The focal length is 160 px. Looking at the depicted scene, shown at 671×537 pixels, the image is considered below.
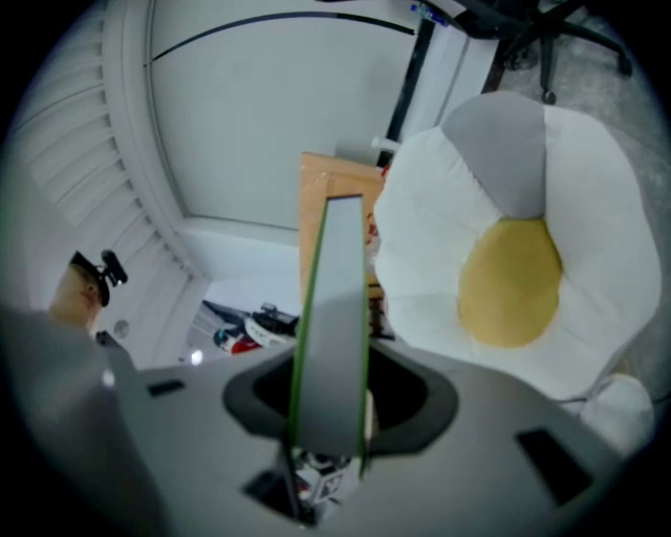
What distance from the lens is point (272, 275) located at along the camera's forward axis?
190.1 centimetres

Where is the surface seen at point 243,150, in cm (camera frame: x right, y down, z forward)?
(-75.6, -88.5, 97.3)

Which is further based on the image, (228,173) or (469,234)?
(228,173)

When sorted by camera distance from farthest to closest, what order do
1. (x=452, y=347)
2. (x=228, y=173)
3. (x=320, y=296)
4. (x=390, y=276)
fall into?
(x=228, y=173), (x=390, y=276), (x=452, y=347), (x=320, y=296)

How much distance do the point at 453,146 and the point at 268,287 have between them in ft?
7.829

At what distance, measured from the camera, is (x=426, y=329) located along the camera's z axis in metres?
0.495

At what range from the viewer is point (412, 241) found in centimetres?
53.7

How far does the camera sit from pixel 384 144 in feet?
2.651

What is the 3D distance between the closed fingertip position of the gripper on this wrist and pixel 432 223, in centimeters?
51.1

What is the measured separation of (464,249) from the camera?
46.5 cm

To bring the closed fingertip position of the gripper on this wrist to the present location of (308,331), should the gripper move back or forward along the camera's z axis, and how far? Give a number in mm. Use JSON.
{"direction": "back", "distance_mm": 23}

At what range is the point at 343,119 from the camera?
31.87 inches

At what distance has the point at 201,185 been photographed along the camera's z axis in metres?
1.187

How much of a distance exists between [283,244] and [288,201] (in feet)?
1.346

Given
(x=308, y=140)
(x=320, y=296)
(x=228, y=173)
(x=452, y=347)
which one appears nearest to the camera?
(x=320, y=296)

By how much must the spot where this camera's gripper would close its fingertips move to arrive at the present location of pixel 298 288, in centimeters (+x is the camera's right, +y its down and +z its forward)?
(-55.6, 30.4, 198.0)

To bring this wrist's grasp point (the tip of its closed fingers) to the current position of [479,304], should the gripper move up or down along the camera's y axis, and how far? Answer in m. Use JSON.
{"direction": "down", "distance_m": 0.080}

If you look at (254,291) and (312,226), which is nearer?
(312,226)

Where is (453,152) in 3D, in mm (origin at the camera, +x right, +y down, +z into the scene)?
(291, -282, 302)

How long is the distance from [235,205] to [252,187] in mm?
326

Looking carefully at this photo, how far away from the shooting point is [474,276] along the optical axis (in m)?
0.433

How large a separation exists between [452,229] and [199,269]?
3021mm

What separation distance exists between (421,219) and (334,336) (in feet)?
1.691

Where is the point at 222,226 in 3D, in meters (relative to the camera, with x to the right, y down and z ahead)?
(-1.279, -0.402, 1.472)

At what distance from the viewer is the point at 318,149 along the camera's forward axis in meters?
0.980

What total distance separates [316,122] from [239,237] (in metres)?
1.252
